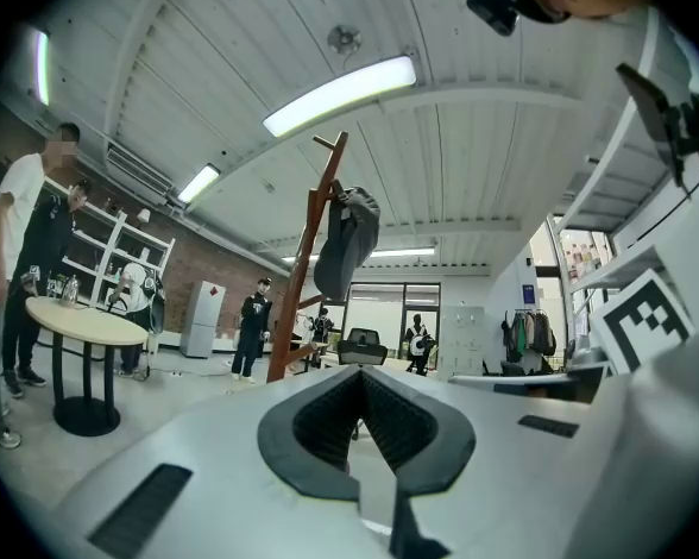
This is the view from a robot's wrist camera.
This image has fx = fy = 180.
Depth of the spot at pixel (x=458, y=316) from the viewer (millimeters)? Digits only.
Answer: 3231
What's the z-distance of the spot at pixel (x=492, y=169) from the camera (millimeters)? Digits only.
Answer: 1425
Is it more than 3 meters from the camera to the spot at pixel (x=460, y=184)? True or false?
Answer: False.
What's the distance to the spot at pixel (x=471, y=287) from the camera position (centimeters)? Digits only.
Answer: 346.0
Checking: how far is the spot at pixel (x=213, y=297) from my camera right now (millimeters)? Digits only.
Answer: 3133
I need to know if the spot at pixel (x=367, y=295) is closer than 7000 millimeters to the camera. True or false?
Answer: True.
